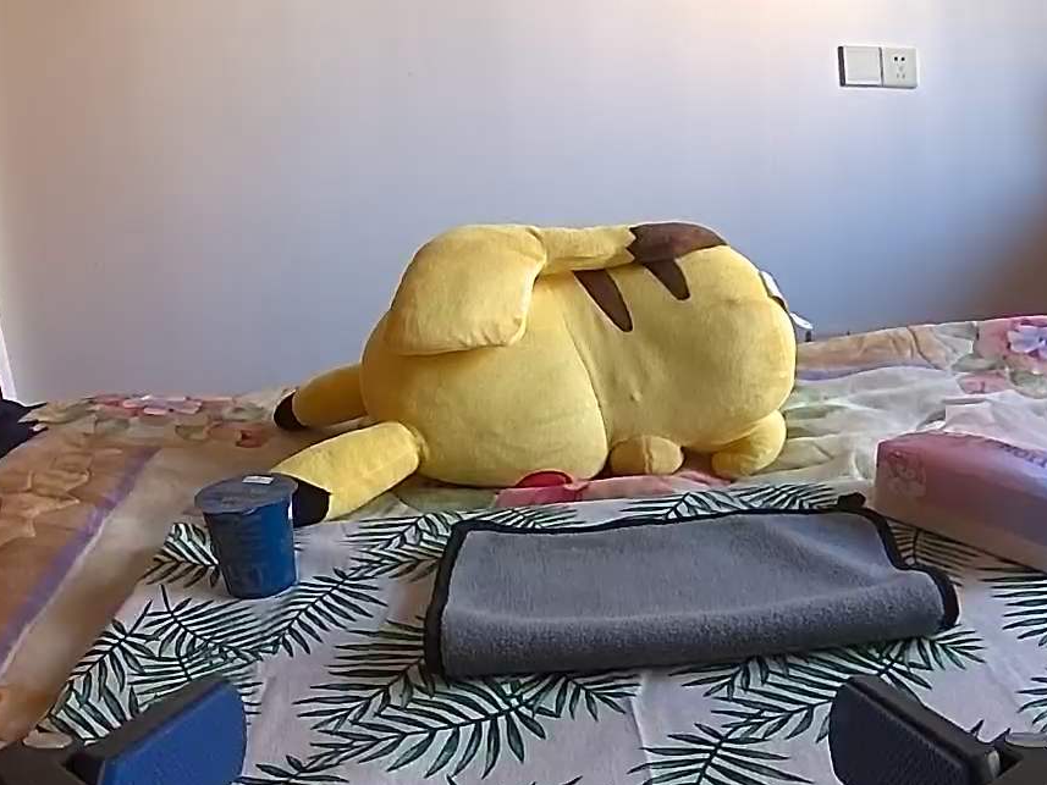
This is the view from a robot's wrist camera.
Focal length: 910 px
To correct an aim that landed on the yellow plush toy @ 572,352 when the blue cup @ 246,512 was the target, which way in the image should it move, right or left?
[a] left [b] right
-> [a] left
For the yellow plush toy @ 572,352 to have a smaller x coordinate than the blue cup @ 246,512, which way must the x-axis increase across the image: left or right?
[a] left [b] right
-> [a] left
